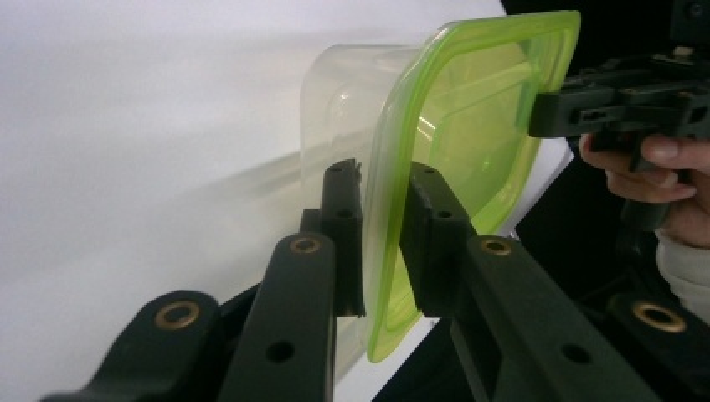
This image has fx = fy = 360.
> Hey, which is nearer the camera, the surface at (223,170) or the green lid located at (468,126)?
The surface at (223,170)
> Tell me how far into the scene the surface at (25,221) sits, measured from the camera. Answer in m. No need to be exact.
About 0.10 meters
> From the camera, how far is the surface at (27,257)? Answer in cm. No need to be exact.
About 10 centimeters
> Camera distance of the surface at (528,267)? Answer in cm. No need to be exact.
About 7 centimeters
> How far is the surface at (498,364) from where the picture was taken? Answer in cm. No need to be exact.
About 7 centimeters
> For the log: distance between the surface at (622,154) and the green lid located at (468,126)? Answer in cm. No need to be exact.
About 12 centimeters
